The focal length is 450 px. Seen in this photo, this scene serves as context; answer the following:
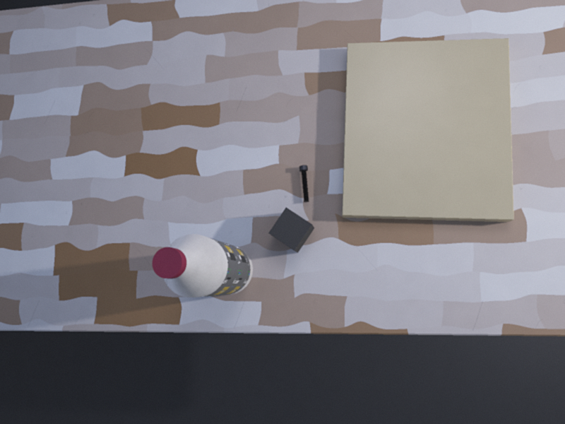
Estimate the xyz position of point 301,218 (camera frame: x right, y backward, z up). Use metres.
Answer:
(0.026, -0.600, -0.009)

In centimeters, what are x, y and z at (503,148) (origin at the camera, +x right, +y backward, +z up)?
(29.3, -59.6, 8.5)

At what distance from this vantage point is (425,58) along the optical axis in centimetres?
63.1

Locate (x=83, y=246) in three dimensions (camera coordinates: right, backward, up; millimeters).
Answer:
(-303, -687, -52)

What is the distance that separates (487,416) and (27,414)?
1298mm

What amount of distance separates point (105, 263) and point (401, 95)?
19.58 inches

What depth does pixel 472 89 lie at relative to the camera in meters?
0.615

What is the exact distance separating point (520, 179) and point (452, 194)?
99 mm

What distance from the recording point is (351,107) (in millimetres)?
636

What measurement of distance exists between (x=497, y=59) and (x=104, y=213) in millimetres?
609

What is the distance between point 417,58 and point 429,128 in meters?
0.105

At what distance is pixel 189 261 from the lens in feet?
1.481

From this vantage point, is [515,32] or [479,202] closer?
[479,202]

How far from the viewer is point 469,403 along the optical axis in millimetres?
1165

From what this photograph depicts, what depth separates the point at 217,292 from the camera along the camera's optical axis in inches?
20.97

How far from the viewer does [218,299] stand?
64.3 cm

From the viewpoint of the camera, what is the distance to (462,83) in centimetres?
61.8

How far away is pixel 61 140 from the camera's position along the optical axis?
72.1 cm

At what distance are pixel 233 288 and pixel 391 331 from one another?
219mm
